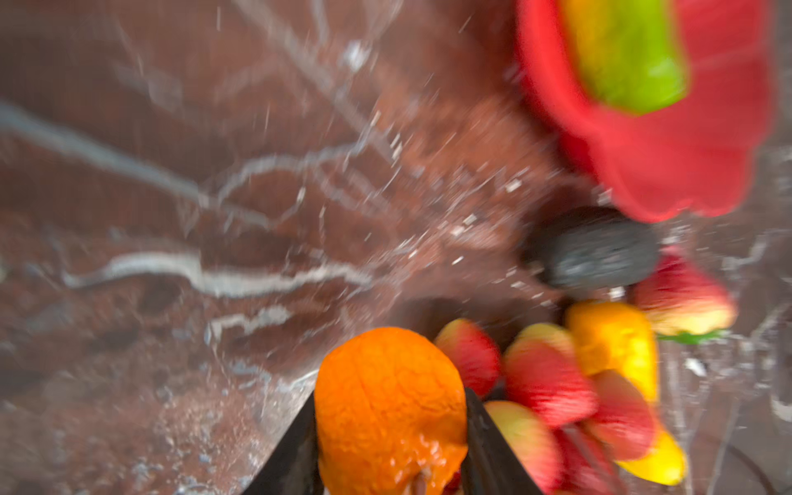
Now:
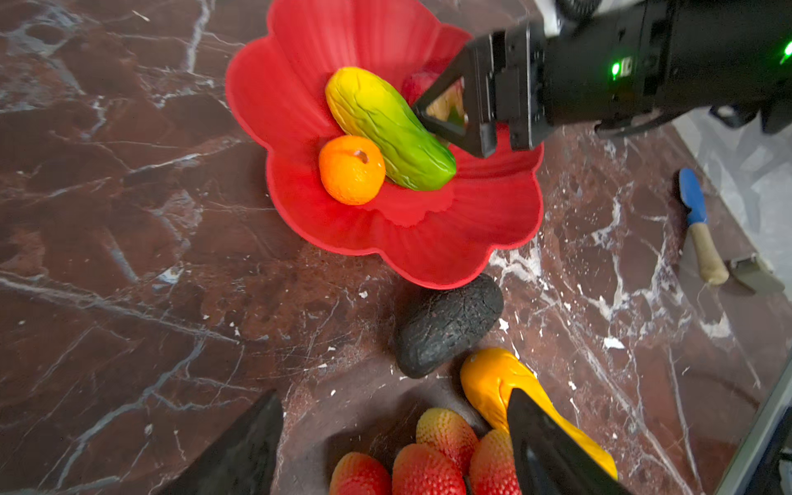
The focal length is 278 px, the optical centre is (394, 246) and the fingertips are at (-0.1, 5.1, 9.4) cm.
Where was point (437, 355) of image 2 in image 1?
[584, 275]
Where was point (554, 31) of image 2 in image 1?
out of view
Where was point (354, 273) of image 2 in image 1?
[513, 159]
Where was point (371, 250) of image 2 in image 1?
[595, 129]
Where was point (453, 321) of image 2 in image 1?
[619, 250]
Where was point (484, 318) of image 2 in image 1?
[645, 266]
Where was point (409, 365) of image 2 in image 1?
[556, 271]
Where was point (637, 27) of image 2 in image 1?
out of view
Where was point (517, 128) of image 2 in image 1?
out of view
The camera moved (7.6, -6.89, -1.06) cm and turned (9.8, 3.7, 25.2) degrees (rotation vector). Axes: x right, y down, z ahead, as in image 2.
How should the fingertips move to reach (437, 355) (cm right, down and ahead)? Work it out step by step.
Match in image 1: (584, 275)
Lens distortion: small
Corrected for the turn = (584, 275) rotated by (-9.8, -3.7, -25.2) degrees = (565, 242)
Parallax in x = 565 - 437 = 128 px
Pixels from centre = 565 - 394 = 171 px
Depth = (focal length * move right - pixels from centre * move ahead) / parallax = (278 * 7.6 - 171 * (-1.06)) / 128 = (2112.8 - (-181.26)) / 128 = 2294.06 / 128 = 17.9 cm
Right of the camera ≈ 2.7 cm
Down from the camera ≈ 6.6 cm
Offset = (right, down, depth) - fingertips = (2.7, 6.6, 17.9) - (-0.1, 5.1, 9.4) = (2.8, 1.5, 8.5) cm
Would closing now pinch that exact spot? no
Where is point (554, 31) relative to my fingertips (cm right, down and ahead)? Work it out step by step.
Match in image 1: out of view, so can't triangulate
Estimated depth ≈ 17.4 cm
Right of the camera ≈ 10.0 cm
Down from the camera ≈ -12.6 cm
Offset = (right, down, depth) - fingertips = (10.0, -12.6, 17.4) - (-0.1, 5.1, 9.4) = (10.1, -17.7, 8.0) cm
Would closing now pinch that exact spot? no
